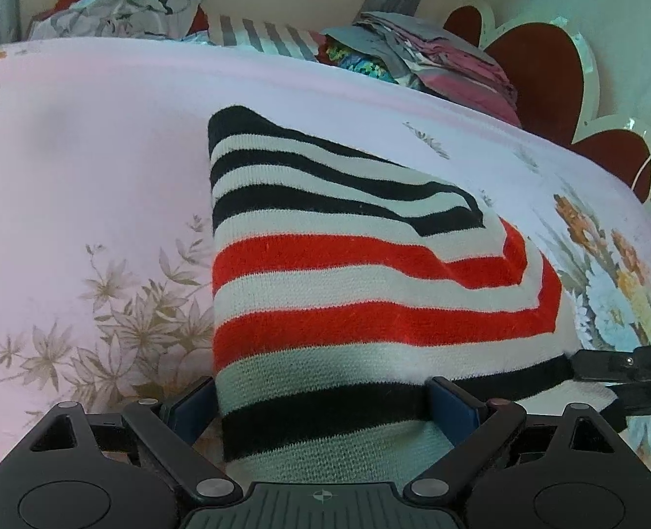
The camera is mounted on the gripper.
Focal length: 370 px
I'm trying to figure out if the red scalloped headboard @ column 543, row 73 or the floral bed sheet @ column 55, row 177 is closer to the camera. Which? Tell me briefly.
the floral bed sheet
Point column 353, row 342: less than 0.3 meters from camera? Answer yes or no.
Yes
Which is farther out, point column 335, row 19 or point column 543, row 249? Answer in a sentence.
Point column 335, row 19 lies farther out.
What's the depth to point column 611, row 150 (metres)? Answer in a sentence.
That's 0.906 meters.
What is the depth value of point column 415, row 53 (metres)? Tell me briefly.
Maybe 0.924 meters.
